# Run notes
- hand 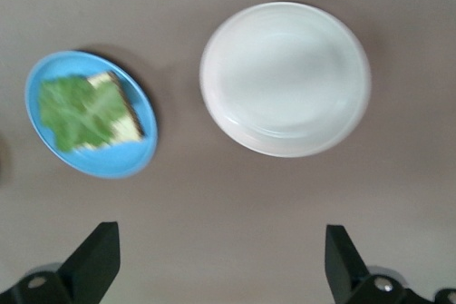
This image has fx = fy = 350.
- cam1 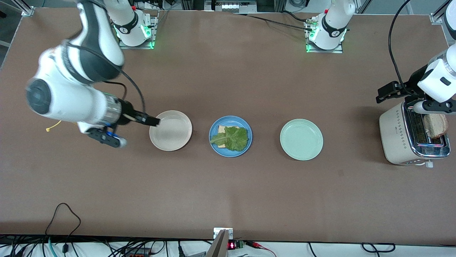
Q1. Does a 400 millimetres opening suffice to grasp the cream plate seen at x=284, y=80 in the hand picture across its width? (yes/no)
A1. yes

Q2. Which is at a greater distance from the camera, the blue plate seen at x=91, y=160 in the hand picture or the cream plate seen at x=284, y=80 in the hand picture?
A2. the blue plate

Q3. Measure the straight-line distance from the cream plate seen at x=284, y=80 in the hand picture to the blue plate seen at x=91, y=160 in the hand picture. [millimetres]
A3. 320 millimetres

